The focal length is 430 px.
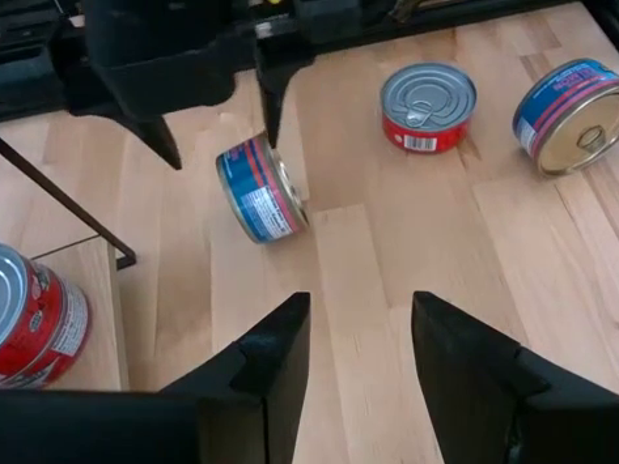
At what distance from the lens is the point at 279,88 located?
243 millimetres

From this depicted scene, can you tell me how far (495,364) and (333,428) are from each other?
0.25 metres

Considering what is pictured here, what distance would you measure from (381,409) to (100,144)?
1.263ft

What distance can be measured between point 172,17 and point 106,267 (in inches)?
9.23

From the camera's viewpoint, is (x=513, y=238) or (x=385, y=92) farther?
(x=385, y=92)

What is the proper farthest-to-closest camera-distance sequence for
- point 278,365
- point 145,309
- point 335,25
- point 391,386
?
1. point 145,309
2. point 391,386
3. point 335,25
4. point 278,365

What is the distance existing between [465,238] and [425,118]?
0.11 m

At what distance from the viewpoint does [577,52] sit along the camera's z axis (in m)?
0.43

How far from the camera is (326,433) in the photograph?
288mm

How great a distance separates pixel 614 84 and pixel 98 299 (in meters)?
0.41

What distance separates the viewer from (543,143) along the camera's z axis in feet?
1.03

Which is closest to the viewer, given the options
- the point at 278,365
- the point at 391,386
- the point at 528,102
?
the point at 278,365

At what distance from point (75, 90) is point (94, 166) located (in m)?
0.25

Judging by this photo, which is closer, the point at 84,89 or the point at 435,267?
the point at 84,89

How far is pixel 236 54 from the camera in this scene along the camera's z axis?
0.527 feet

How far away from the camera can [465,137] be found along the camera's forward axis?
39.0 cm

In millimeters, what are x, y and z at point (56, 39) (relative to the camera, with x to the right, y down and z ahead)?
(-118, -90, 202)

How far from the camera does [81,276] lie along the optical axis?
0.33m

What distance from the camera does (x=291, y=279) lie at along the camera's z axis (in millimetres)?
348

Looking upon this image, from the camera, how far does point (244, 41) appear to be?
0.521 ft

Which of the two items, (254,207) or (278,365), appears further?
(254,207)

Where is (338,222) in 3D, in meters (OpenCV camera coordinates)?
(0.025, -0.008, 0.367)

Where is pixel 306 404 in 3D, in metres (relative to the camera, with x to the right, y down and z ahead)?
(-0.002, 0.123, 0.299)
